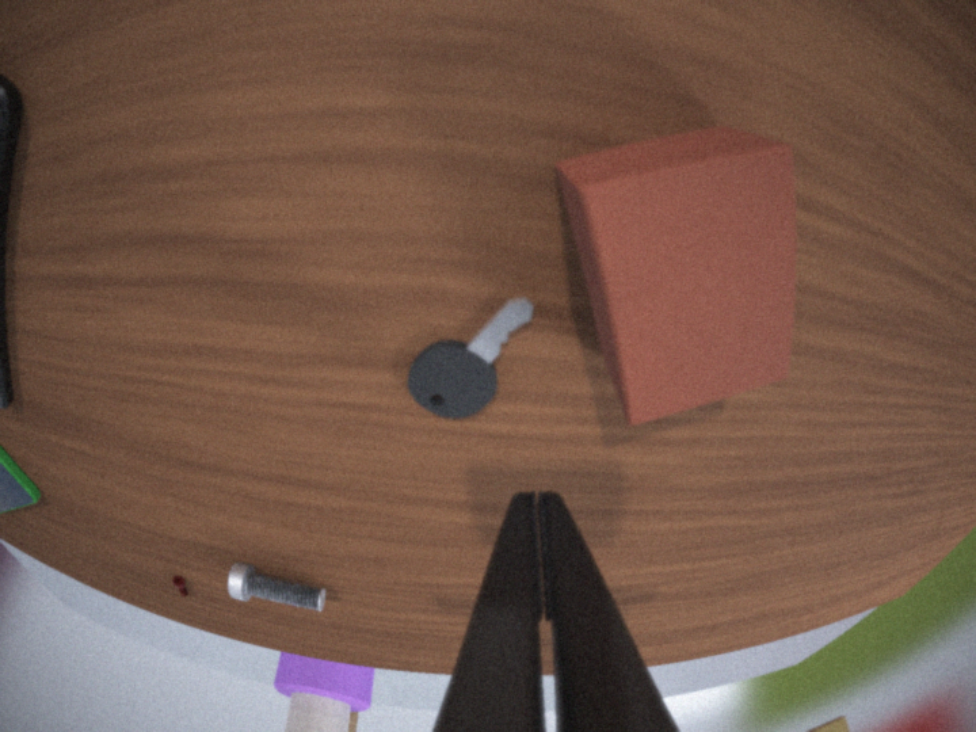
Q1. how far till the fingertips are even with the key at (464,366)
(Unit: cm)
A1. About 2.5 cm.

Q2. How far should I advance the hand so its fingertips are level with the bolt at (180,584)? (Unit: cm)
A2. About 2.3 cm.

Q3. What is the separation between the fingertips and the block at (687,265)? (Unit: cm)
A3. About 6.0 cm.

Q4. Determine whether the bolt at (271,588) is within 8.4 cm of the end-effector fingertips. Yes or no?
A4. No.

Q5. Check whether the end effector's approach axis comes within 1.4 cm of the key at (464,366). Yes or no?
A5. No.

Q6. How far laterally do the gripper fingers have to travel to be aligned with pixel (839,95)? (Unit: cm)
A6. 7.2 cm to the right.

